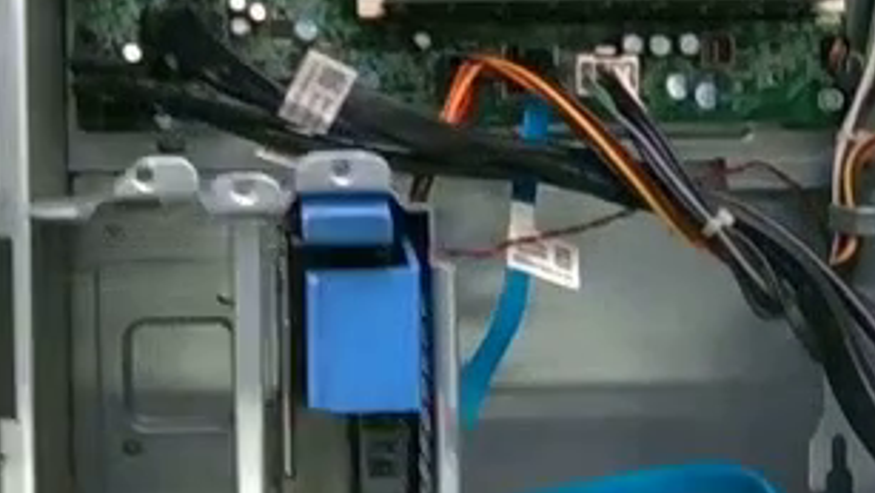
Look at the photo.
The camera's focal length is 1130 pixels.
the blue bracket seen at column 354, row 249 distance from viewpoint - 211 mm
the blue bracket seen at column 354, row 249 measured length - 40 mm
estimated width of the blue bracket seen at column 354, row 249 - 23 mm
